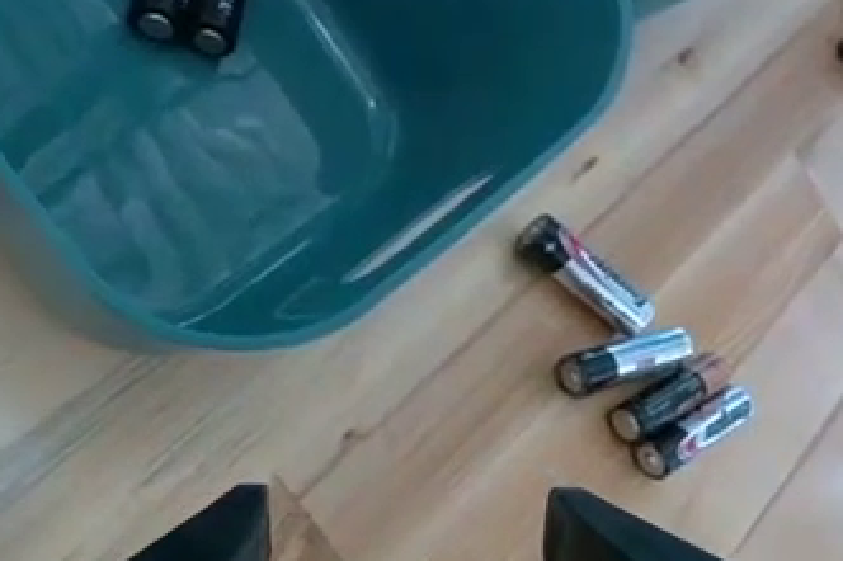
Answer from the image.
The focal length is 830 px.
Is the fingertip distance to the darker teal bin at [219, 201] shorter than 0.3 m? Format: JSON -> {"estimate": true}
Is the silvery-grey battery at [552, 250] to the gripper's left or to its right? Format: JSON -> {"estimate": "right"}
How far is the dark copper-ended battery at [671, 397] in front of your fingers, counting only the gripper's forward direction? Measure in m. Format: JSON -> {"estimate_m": 0.15}
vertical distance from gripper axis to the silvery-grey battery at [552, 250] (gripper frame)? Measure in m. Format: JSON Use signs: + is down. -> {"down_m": -0.01}
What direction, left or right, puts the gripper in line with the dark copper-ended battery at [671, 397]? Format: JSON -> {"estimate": "right"}
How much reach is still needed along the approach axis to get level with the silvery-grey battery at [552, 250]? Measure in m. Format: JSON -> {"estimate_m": 0.16}
